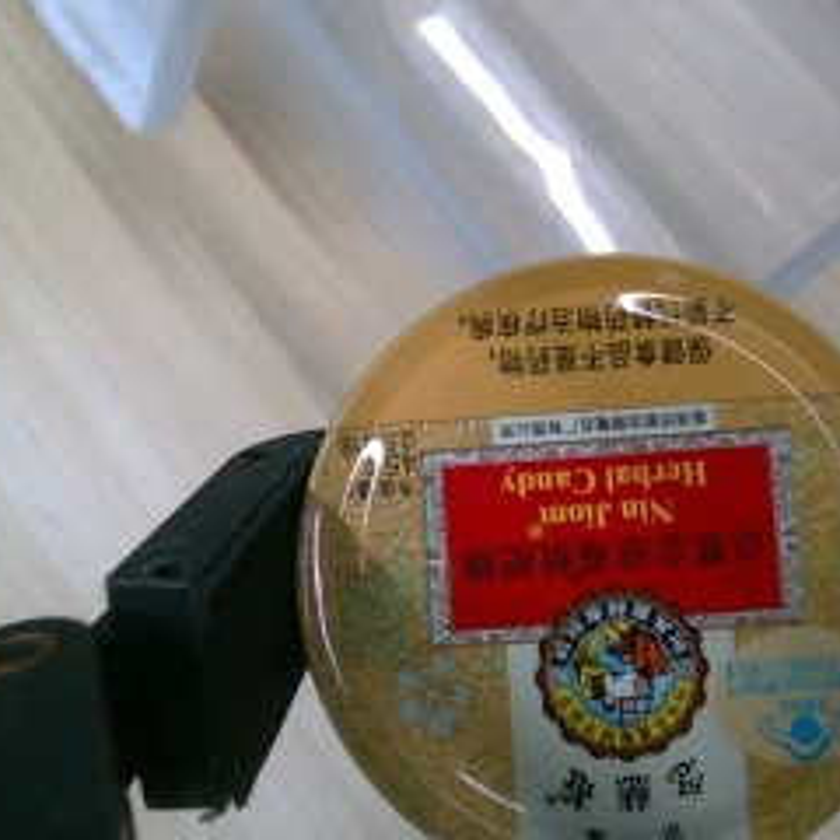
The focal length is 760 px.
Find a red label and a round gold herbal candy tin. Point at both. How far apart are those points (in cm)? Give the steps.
Red label: pixel (642, 519), depth ≈ 7.6 cm
Round gold herbal candy tin: pixel (614, 586), depth ≈ 7.5 cm
Difference across the image ≈ 0.7 cm
Depth difference = 7.6 - 7.5 = 0.1 cm
Total distance = √(difference across the image² + depth difference²) = √(0.7² + 0.1²) = 0.7 cm
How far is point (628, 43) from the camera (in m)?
0.250
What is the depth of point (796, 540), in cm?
7.5
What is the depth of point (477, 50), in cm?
24.7
